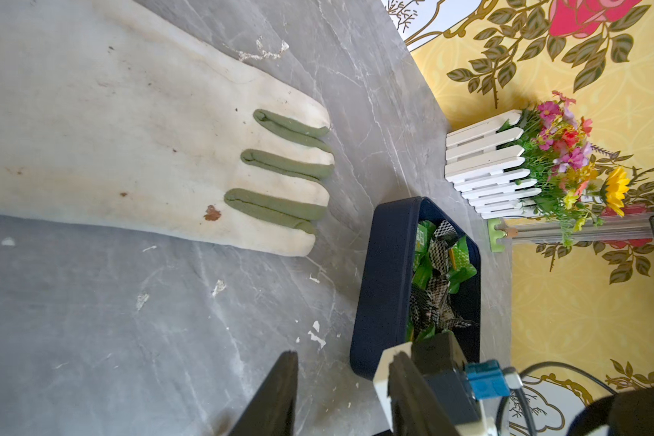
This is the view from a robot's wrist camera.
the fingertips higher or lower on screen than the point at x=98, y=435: higher
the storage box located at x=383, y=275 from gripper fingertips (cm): 17.9
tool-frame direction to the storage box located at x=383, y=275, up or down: down
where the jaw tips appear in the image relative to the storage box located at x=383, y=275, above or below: below
